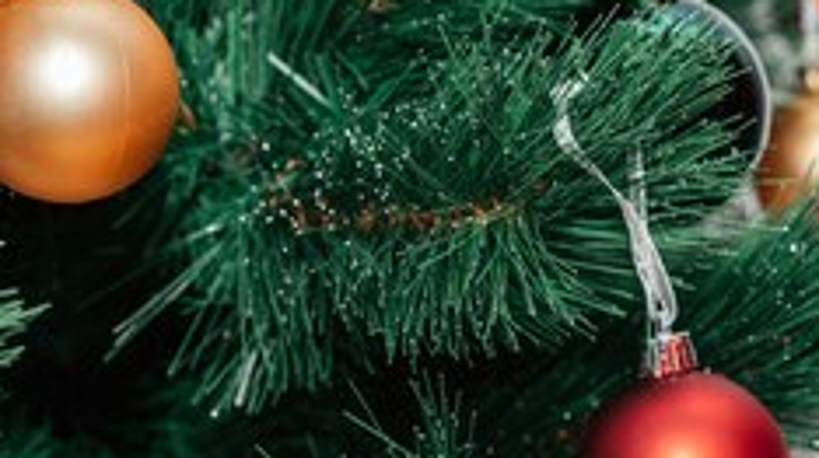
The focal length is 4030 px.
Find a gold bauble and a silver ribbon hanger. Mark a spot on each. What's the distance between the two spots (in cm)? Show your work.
Gold bauble: pixel (68, 85), depth ≈ 103.4 cm
Silver ribbon hanger: pixel (635, 225), depth ≈ 106.7 cm
Gap across the image ≈ 14.7 cm
Depth gap = 106.7 - 103.4 = 3.3 cm
Distance = sqrt(gap across the image^2 + depth gap^2) = sqrt(14.7^2 + 3.3^2) = 15.1 cm
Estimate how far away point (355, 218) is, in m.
1.09
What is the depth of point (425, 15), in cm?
113.6
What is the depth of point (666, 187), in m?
1.07
